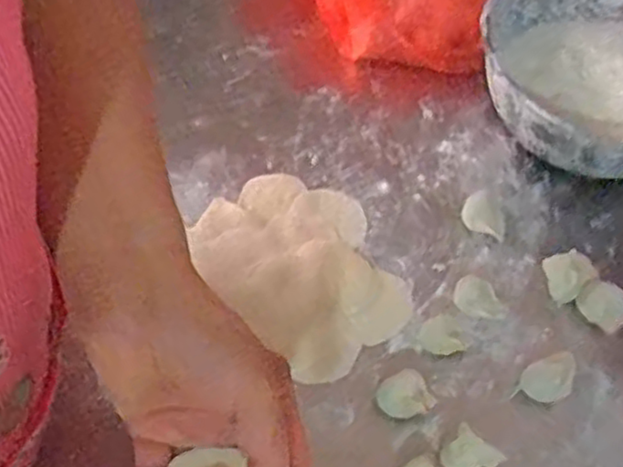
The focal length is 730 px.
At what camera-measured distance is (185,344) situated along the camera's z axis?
31.1 centimetres

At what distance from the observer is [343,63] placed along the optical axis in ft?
2.263

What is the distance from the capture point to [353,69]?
26.99 inches

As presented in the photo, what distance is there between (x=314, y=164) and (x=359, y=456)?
250mm

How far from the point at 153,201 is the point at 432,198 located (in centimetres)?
33.5

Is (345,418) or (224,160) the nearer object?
(345,418)

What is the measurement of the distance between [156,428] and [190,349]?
61 millimetres

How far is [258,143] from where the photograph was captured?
2.037ft

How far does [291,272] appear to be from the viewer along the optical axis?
1.860 ft

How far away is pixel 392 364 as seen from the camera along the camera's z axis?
0.538 meters

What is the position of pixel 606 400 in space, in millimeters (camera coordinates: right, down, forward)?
(216, 122, 525)

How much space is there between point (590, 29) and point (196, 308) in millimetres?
527

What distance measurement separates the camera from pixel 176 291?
319 mm

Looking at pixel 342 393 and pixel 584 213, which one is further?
pixel 584 213

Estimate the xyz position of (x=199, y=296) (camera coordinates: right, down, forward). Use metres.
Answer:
(-0.050, 0.028, 0.324)

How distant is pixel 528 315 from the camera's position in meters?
0.571

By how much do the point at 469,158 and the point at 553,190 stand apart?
0.076m

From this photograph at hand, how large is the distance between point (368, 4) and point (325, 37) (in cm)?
4.8

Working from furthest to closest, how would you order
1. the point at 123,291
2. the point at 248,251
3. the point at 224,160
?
the point at 224,160, the point at 248,251, the point at 123,291

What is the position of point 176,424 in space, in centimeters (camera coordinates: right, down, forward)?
(-6.6, 9.3, 34.6)

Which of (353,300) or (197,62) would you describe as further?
(197,62)

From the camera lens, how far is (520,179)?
64.2 cm

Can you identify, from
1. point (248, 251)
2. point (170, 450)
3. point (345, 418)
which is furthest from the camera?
point (248, 251)
